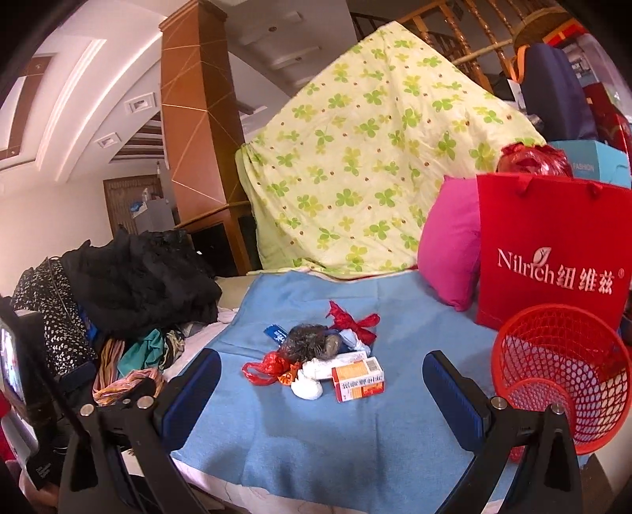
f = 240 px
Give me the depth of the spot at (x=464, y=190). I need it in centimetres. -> approx. 56.6 cm
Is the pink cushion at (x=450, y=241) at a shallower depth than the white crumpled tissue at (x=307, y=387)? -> nope
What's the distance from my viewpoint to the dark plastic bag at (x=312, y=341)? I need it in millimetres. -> approx. 452 mm
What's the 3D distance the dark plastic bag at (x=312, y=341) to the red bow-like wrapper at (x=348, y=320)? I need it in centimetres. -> approx. 9.4 cm
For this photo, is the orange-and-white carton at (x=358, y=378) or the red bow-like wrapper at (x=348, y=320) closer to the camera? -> the orange-and-white carton
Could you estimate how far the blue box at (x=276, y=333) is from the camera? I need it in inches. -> approx. 23.2 in
